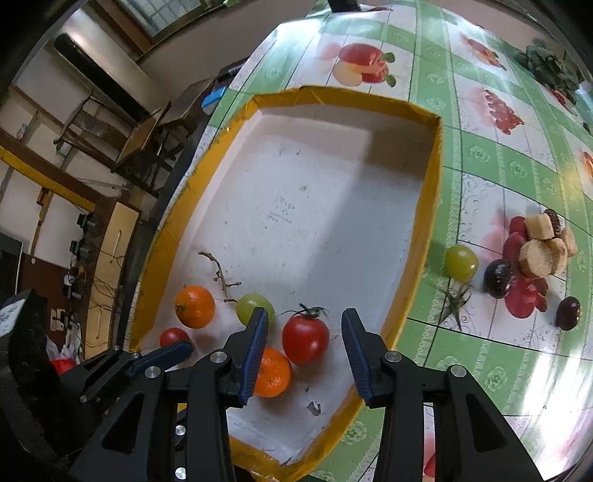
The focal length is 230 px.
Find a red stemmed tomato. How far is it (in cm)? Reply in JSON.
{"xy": [305, 339], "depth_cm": 13.5}
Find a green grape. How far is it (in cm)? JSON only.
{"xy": [460, 262], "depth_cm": 12.7}
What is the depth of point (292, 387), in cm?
15.0
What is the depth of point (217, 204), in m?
0.207
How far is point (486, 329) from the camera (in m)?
0.122
